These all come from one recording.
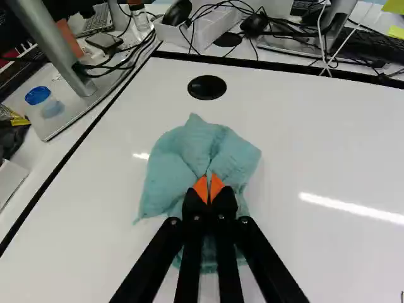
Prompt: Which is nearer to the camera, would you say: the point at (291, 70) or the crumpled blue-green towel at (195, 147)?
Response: The crumpled blue-green towel at (195, 147)

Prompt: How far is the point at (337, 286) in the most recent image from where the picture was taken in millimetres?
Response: 160 millimeters

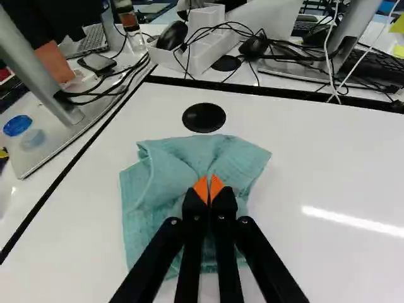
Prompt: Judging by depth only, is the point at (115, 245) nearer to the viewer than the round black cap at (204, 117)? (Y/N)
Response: Y

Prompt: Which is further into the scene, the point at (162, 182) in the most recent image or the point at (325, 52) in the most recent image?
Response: The point at (325, 52) in the most recent image

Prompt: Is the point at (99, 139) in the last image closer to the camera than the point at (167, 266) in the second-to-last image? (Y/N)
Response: N

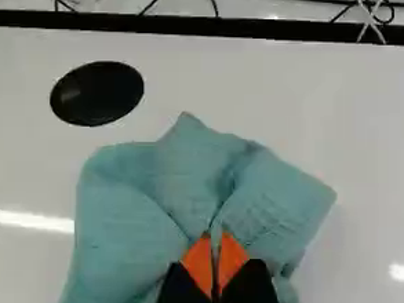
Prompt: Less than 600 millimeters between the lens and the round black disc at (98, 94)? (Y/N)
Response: Y

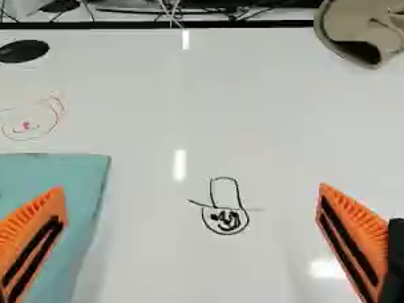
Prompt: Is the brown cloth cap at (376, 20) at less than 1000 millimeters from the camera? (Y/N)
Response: Y

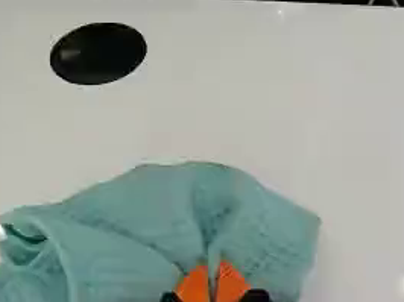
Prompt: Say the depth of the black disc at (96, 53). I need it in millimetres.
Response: 353 millimeters

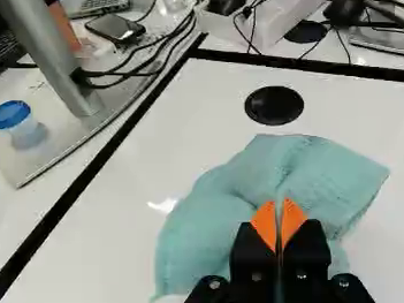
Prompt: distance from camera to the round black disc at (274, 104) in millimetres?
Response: 395 millimeters

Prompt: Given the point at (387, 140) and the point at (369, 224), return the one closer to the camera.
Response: The point at (369, 224)

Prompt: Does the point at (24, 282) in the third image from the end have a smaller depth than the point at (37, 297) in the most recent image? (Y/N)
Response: Y

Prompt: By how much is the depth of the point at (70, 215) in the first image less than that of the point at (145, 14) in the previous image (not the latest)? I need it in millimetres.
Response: 188 millimeters

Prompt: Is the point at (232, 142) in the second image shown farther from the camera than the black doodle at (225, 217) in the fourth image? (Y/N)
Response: N

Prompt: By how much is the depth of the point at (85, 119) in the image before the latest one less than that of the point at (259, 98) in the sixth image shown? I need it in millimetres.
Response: 108 millimeters

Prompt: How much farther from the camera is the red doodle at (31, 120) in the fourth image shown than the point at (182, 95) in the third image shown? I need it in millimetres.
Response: 70 millimeters

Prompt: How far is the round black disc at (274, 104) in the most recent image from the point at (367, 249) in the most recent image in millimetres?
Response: 239 millimeters

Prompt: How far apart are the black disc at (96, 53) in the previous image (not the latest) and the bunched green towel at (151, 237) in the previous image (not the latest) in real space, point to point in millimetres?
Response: 218 millimeters

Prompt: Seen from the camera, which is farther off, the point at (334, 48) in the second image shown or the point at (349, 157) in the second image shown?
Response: The point at (334, 48) in the second image shown

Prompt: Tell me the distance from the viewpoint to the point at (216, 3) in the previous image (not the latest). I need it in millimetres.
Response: 395 millimeters

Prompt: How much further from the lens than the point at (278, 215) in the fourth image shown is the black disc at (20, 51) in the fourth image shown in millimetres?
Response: 216 millimeters

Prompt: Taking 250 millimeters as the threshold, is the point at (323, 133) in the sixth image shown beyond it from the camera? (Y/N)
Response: Y

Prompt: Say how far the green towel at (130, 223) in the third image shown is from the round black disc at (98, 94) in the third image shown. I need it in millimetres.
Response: 165 millimeters

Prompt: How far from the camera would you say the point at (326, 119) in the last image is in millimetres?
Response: 354 millimeters

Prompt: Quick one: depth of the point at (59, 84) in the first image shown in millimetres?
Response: 435 millimeters

